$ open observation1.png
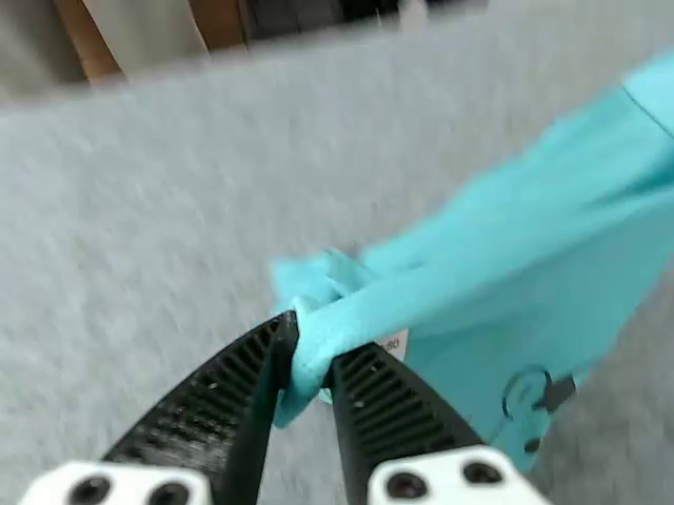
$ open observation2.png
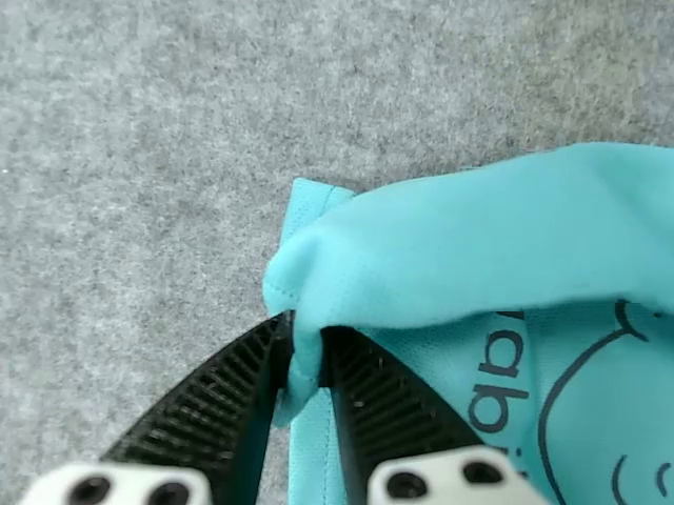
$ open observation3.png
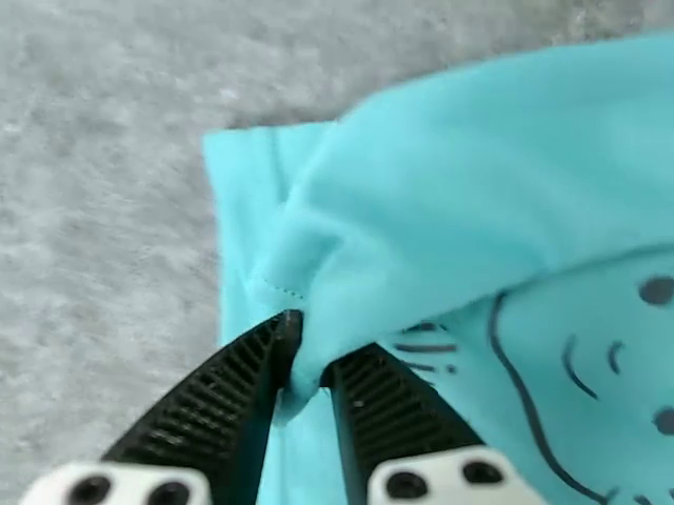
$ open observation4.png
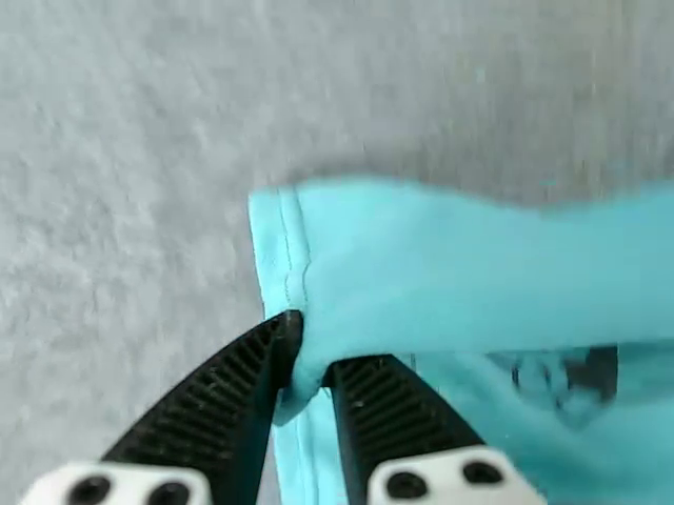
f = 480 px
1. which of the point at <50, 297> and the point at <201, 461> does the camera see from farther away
point at <50, 297>
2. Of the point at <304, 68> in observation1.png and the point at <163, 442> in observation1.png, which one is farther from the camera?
point at <304, 68> in observation1.png
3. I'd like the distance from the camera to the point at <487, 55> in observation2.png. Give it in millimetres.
138
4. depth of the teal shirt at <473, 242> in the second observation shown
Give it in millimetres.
123
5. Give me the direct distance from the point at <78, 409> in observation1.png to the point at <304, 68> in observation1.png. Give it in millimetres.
386
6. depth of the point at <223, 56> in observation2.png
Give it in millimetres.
142
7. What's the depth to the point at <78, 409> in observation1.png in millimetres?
364
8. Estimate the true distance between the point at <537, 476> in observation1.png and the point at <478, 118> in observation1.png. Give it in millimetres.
308
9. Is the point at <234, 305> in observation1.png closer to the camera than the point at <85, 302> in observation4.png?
no
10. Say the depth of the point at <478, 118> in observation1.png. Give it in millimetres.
458
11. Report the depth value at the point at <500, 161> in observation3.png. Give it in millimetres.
123
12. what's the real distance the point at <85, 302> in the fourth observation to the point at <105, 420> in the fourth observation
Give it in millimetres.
59
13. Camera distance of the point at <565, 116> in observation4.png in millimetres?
207
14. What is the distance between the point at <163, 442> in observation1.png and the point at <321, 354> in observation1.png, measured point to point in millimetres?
43
